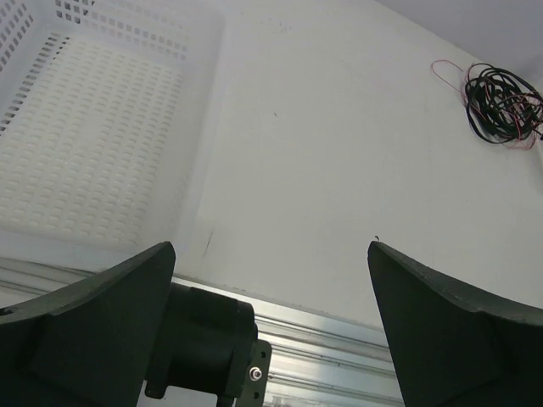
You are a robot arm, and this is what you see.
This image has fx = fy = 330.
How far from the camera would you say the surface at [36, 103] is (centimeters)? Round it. 39
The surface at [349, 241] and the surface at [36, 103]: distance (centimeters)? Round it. 44
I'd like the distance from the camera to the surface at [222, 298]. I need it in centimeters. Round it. 25
